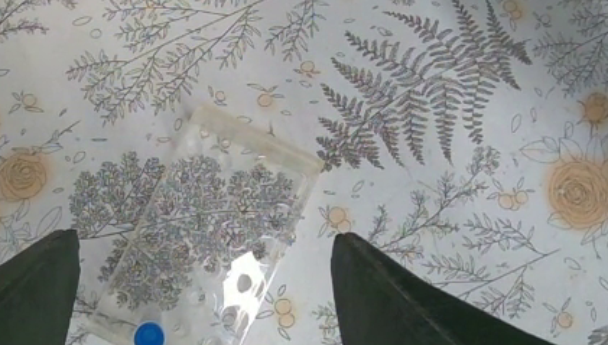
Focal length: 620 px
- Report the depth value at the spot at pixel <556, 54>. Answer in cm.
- 41.8 centimetres
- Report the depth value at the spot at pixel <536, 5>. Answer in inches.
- 16.5 inches
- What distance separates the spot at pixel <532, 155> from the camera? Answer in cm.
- 40.4 centimetres
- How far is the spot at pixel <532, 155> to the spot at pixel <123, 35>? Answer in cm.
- 25.9 centimetres
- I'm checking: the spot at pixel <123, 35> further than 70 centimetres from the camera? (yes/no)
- no
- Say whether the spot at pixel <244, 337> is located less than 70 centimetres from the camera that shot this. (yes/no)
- yes
